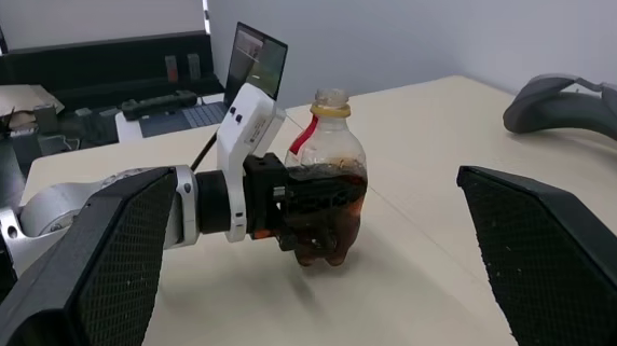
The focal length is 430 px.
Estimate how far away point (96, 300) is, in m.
0.06
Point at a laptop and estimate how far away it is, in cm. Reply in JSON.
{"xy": [257, 59], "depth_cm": 100.7}
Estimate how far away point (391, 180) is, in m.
0.51
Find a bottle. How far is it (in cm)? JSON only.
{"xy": [327, 158], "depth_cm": 34.3}
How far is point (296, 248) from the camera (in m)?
0.36
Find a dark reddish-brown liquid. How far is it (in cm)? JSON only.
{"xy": [327, 193], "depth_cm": 33.7}
